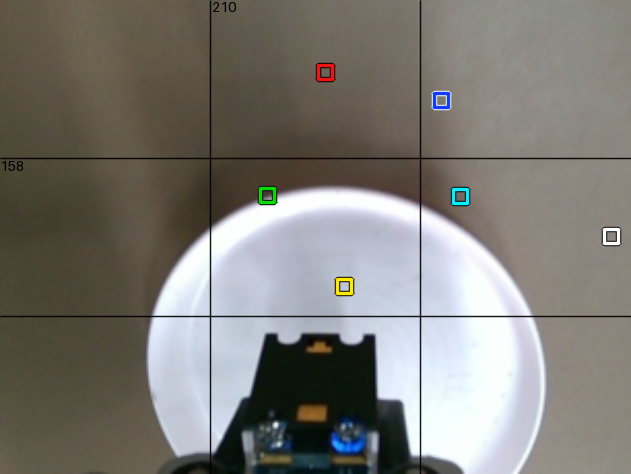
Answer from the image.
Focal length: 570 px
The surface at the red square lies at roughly 9.8 inches from the camera.
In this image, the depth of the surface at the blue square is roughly 9.5 inches.
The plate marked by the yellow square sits 10.5 inches from the camera.
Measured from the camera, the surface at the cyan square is 9.9 inches away.
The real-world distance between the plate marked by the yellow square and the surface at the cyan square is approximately 2.7 inches.
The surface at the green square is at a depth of 10.5 inches.
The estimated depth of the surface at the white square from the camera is 9.6 inches.
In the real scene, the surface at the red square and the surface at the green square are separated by 2.4 inches, point to point.
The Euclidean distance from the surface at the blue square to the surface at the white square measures 3.8 inches.
